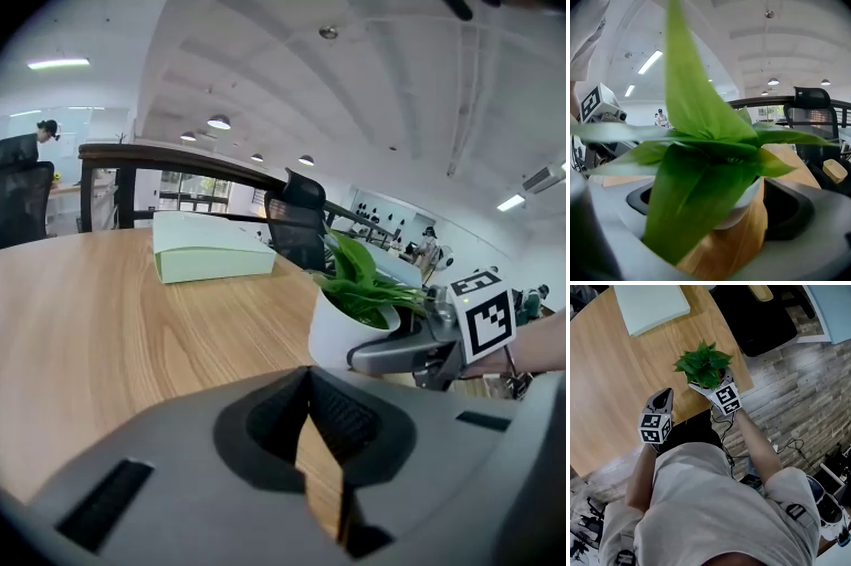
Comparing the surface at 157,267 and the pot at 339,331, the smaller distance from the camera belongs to the pot at 339,331.
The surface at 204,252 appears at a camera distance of 27.7 cm.
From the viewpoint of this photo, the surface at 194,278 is 28.7 cm away.
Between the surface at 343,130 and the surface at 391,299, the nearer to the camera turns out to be the surface at 391,299.
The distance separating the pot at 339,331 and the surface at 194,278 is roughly 25.7 cm.
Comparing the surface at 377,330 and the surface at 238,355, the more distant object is the surface at 238,355.
